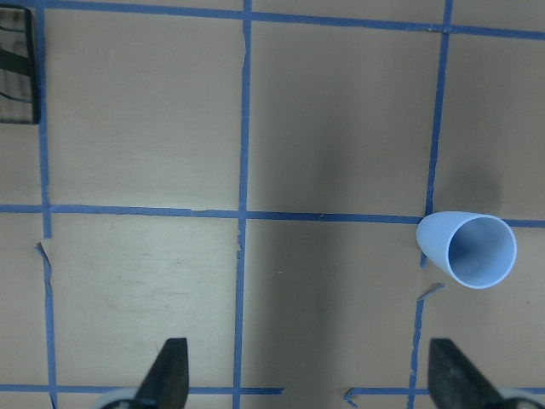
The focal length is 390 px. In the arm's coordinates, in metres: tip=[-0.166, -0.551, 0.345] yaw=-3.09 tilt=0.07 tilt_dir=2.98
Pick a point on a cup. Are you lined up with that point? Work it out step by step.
Cup: pixel (472, 246)
Going straight down, the gripper lands at: (266, 218)
Gap right in the picture ≈ 0.249 m
Gap up in the picture ≈ -0.033 m
Picture right, in the arm's axes = (cos(yaw), sin(yaw)) = (cos(-3.09), sin(-3.09)) = (-0.999, -0.052)
Picture up, in the arm's axes = (-sin(yaw), cos(yaw)) = (0.052, -0.999)
Move = gap right × picture right + gap up × picture up = 0.249 × (-0.999, -0.052) + (-0.033) × (0.052, -0.999) = (-0.250, 0.020) m
Goal = tip + move = (-0.166, -0.551) + (-0.250, 0.020) = (-0.416, -0.531) m
Length of the move = √((-0.250)² + 0.020²) = 0.251 m
Lined up (within 0.02 m)? 0.251 ≥ 0.02, so no
